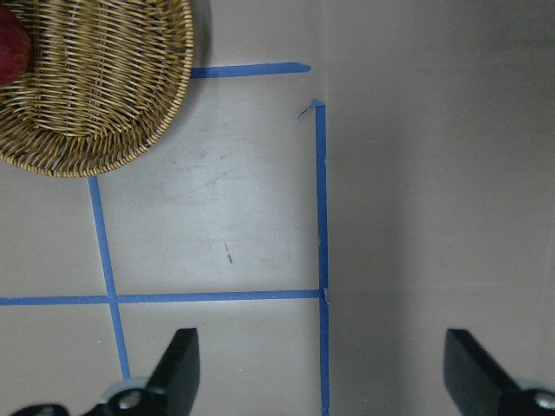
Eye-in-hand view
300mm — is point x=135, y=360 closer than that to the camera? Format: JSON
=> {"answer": false}
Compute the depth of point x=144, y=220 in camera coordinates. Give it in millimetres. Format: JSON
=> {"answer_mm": 429}
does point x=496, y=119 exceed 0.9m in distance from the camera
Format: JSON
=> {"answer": false}
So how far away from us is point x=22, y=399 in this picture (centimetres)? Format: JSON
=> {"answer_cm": 49.8}
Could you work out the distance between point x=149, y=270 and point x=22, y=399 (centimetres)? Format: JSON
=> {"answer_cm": 25.1}
